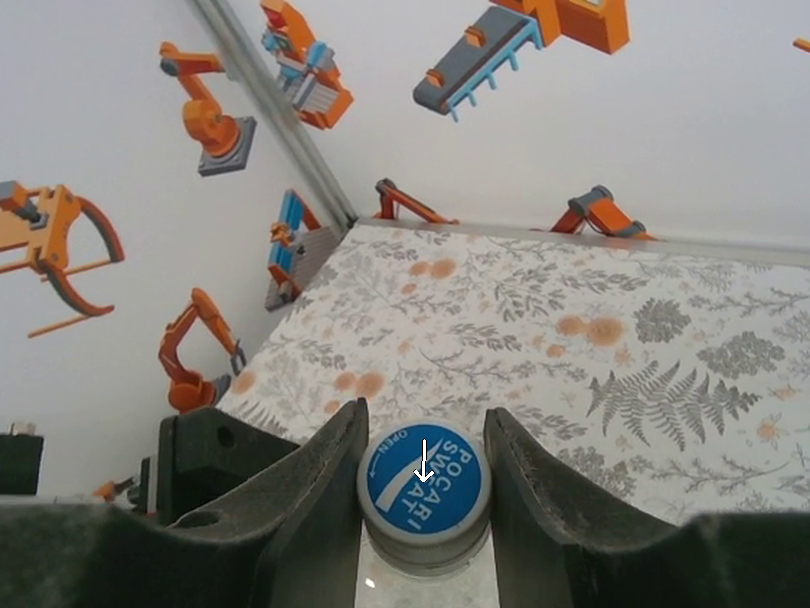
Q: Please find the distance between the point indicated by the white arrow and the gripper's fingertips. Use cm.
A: roughly 3.0 cm
